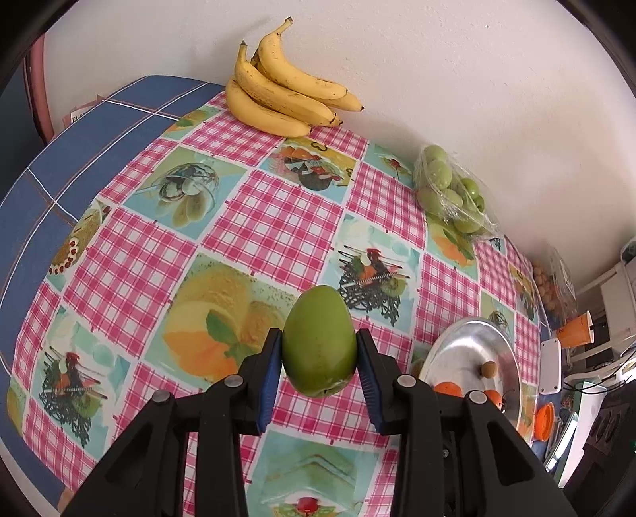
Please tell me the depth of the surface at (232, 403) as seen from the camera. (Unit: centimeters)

6.8 centimeters

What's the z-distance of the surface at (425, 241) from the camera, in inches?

12.6 inches

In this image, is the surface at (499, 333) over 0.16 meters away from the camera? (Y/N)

Y

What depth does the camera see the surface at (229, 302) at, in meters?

0.211 meters

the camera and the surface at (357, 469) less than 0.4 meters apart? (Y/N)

Y

